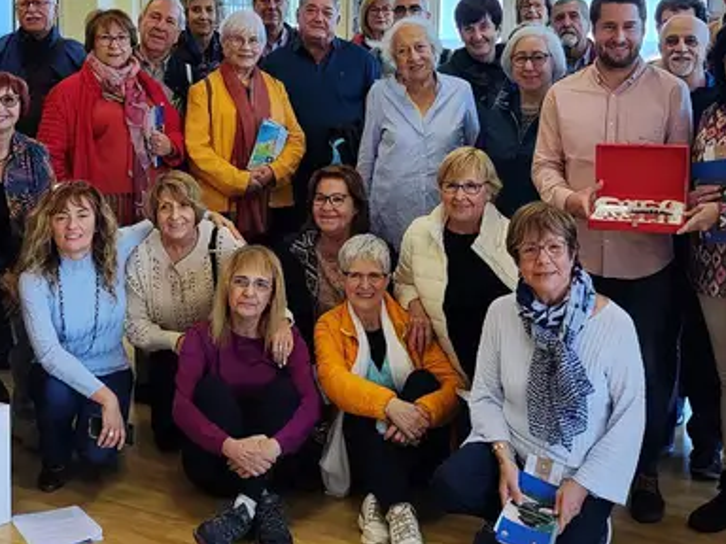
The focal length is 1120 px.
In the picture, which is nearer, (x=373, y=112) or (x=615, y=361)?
(x=615, y=361)

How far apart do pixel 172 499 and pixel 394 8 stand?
2.66m

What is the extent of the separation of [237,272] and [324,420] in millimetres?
586

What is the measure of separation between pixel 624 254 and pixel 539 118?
1.83ft

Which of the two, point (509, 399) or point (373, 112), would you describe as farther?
point (373, 112)

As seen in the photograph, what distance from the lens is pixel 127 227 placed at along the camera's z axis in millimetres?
4121

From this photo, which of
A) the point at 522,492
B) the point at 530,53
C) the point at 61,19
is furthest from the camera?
the point at 61,19

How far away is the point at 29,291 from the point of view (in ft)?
12.1

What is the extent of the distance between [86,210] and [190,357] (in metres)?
0.60

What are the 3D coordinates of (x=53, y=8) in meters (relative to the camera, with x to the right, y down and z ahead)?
(-1.36, -1.16, 4.81)

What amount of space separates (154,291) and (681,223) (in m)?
1.76

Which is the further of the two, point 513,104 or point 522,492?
point 513,104

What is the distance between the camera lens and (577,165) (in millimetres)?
3484

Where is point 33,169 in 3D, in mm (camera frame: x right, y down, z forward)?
(-1199, -379, 4040)

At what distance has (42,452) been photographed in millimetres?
3873

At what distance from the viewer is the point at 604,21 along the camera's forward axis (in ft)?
11.1

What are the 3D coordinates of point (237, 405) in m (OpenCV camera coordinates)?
(-0.40, 0.41, 3.60)

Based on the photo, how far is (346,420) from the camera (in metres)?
3.66

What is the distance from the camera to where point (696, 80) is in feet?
12.7

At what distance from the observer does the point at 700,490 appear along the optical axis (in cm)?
396

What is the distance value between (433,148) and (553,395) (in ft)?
3.58

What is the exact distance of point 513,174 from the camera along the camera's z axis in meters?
3.84

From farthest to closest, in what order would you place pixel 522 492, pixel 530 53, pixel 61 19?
pixel 61 19
pixel 530 53
pixel 522 492
